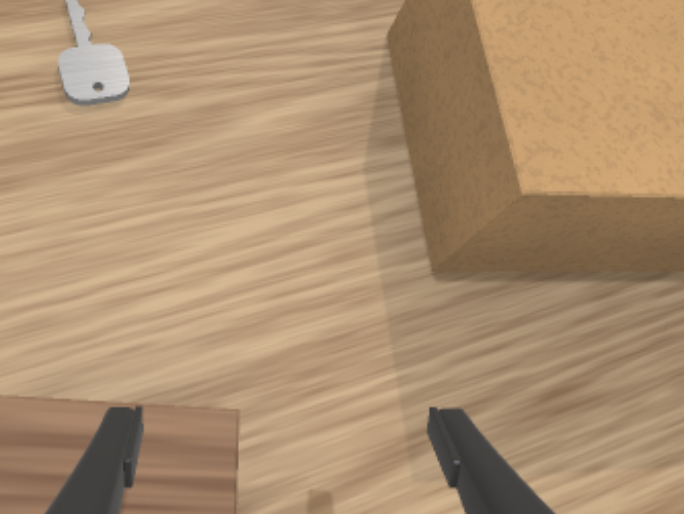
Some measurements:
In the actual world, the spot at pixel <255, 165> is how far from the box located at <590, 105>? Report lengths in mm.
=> 108
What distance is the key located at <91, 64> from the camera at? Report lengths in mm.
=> 231
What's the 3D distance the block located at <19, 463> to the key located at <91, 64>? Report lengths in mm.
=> 144
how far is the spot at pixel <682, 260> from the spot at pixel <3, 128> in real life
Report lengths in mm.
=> 244
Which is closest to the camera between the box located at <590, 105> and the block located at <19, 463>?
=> block
